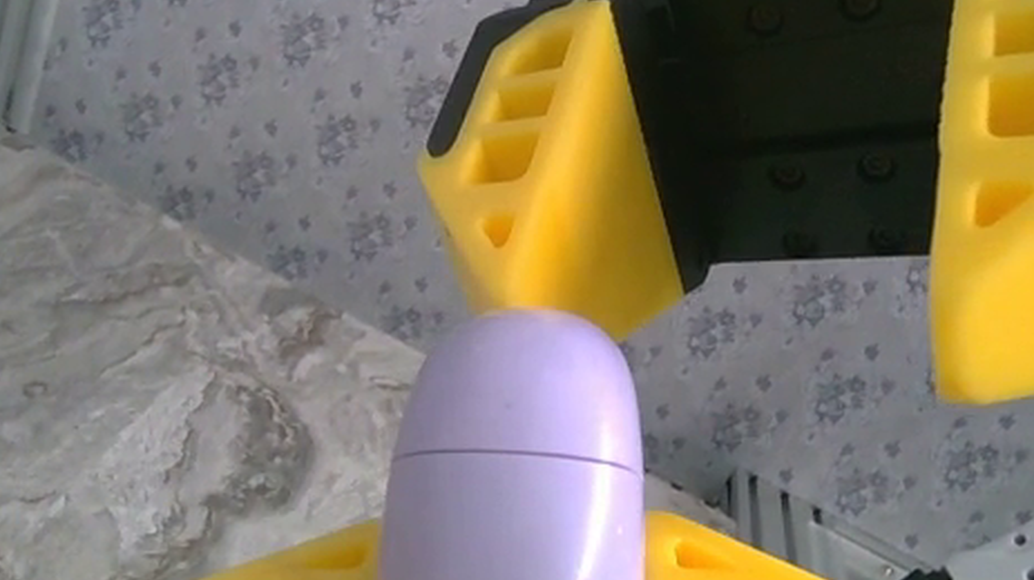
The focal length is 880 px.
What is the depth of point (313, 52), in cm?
72.2
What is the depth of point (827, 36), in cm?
15.0
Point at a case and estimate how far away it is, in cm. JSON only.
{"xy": [508, 529], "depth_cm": 6.0}
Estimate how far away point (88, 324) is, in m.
0.551
